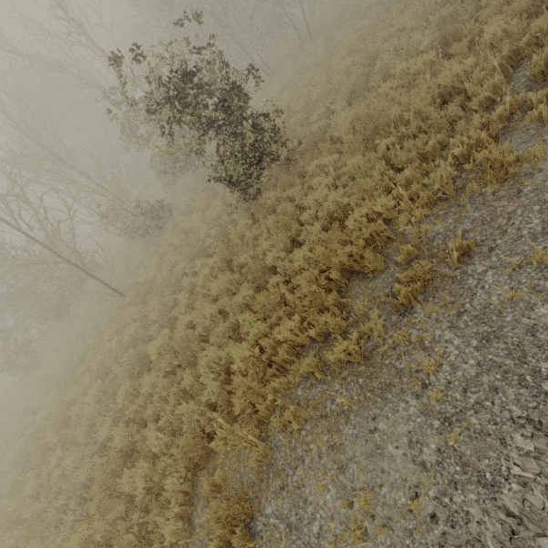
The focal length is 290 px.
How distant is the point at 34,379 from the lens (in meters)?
15.0

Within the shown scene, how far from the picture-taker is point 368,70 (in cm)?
1024

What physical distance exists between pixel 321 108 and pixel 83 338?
594 inches

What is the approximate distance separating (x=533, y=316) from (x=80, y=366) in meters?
14.1

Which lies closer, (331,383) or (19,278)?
(331,383)

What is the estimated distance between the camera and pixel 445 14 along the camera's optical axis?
322 inches

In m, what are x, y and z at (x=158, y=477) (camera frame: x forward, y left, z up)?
(5.13, 2.09, -3.68)

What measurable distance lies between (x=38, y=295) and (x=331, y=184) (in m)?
19.7

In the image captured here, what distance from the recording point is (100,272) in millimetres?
19383

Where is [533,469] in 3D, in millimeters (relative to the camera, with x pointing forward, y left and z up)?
(2470, -2200, -1663)

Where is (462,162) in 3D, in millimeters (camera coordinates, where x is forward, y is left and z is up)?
(4908, -3123, 1841)

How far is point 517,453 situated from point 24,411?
52.8ft

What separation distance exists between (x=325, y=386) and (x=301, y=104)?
1148 centimetres

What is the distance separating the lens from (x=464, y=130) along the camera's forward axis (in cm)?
522

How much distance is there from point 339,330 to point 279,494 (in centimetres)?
234

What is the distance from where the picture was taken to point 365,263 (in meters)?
4.61

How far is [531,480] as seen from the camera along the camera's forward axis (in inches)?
96.0

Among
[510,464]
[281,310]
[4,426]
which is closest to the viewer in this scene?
[510,464]

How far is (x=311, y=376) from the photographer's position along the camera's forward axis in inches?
172

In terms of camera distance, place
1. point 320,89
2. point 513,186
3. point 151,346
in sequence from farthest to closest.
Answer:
point 320,89 → point 151,346 → point 513,186

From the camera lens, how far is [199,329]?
23.3ft

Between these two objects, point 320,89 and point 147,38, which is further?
point 147,38
